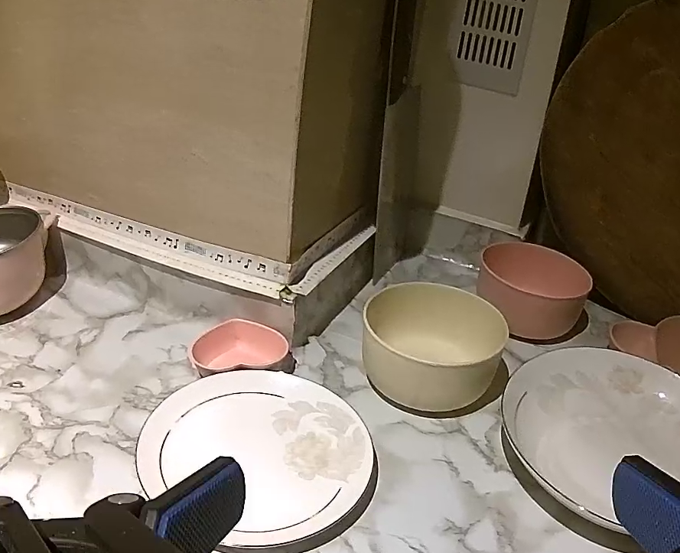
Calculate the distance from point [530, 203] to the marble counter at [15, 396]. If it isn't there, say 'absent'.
Around 541mm
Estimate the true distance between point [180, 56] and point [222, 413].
Around 273mm
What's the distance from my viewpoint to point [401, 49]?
Around 485mm
